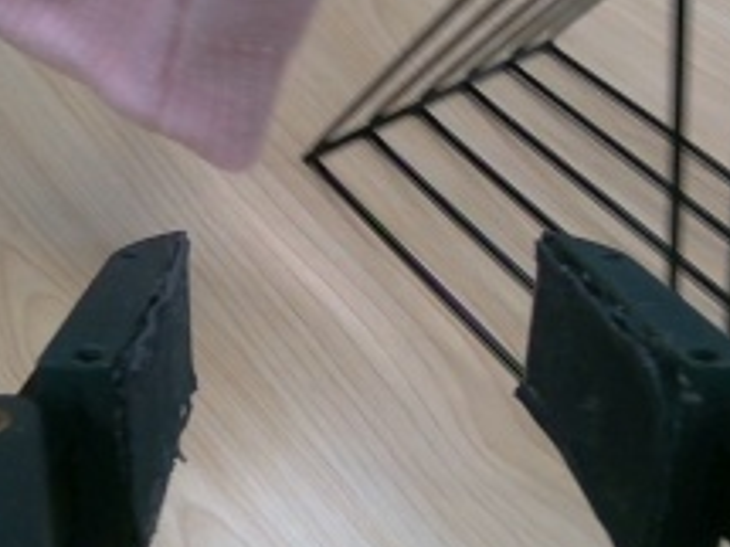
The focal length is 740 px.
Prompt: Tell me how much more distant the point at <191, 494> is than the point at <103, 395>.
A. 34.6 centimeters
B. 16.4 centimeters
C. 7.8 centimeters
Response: B

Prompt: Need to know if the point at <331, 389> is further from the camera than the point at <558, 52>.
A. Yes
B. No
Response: B

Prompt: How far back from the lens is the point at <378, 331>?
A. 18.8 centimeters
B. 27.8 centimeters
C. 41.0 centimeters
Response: B

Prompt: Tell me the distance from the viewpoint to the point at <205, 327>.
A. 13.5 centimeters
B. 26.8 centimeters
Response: B

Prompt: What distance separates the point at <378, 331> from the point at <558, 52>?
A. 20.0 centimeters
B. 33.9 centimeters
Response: A

